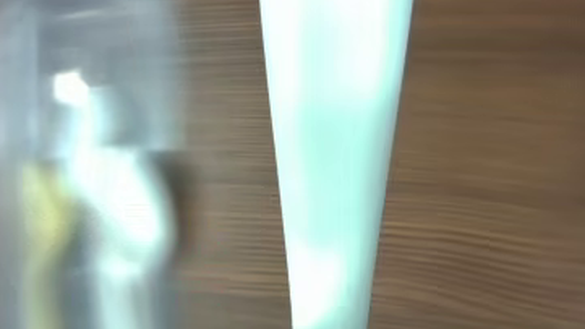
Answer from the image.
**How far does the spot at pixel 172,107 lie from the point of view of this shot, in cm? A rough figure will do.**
26 cm.

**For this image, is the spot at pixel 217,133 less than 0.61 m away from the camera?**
Yes.

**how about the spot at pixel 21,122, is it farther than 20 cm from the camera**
Yes.

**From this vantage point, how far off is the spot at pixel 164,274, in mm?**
258 mm.

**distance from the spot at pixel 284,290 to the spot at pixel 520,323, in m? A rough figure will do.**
0.10 m.

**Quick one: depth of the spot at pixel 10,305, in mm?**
289 mm.

